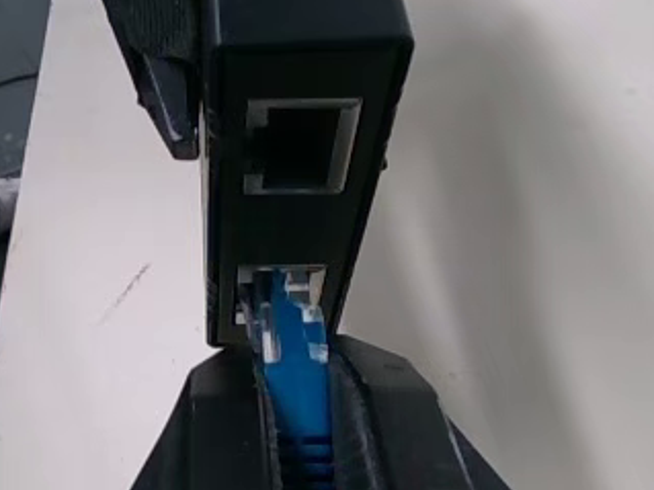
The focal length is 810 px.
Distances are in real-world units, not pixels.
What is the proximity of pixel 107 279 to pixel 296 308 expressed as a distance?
0.15 meters

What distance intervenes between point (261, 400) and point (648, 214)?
0.515ft

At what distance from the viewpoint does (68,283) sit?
22.9 centimetres

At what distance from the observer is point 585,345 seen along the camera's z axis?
19.1 cm

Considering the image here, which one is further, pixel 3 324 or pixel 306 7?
pixel 3 324

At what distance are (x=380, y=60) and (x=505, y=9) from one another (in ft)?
0.65

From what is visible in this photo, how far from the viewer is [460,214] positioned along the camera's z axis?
21.9 centimetres

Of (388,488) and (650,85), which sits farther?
(650,85)

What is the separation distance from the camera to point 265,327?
89mm

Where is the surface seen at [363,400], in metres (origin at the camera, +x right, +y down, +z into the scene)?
(0.003, 0.015, 0.077)

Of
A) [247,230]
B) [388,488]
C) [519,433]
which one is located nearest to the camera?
[388,488]

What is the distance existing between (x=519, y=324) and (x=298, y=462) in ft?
0.41

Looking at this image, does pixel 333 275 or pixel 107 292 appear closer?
pixel 333 275

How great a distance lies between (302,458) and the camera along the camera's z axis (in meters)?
0.08

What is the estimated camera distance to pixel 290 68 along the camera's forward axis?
78 millimetres

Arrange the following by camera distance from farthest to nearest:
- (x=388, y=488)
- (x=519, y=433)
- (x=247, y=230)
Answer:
(x=519, y=433), (x=247, y=230), (x=388, y=488)

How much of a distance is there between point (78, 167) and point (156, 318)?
2.85 inches

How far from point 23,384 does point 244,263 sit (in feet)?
0.45

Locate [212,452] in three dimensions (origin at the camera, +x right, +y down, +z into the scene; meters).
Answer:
(-0.010, 0.018, 0.070)

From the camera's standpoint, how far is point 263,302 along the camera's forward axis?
0.293ft

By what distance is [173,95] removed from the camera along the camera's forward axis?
3.73 inches

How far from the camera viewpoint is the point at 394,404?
7.7 centimetres

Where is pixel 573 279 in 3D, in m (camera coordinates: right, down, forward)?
(0.058, 0.009, 0.202)
